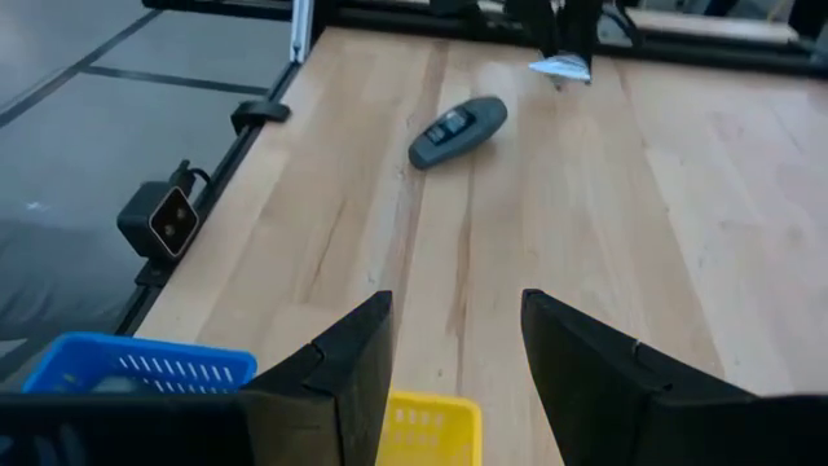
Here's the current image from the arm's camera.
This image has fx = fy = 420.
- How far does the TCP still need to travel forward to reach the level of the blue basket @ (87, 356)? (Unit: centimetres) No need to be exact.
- Roughly 10cm.
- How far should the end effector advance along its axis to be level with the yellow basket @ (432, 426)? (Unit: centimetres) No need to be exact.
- Close to 8cm.
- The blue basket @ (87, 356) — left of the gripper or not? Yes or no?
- yes
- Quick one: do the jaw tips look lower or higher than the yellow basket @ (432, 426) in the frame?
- The jaw tips are higher in the frame.
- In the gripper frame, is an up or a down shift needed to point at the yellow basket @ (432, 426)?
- You'd move down.
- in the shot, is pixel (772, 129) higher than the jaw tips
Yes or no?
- Yes.
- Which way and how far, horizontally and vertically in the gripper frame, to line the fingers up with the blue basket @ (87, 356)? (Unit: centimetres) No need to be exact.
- It's 19cm to the left and 9cm down in the gripper's frame.
